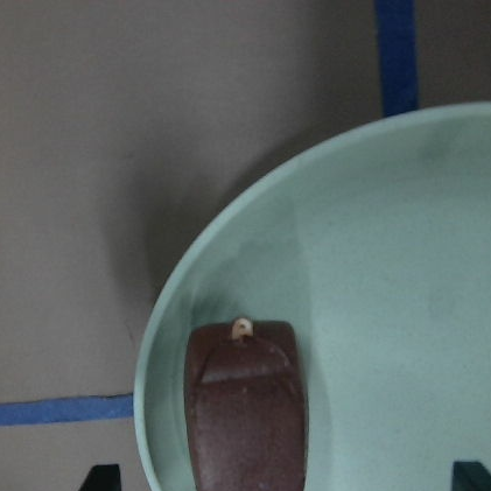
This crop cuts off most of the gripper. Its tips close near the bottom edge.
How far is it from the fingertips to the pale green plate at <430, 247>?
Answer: 83 mm
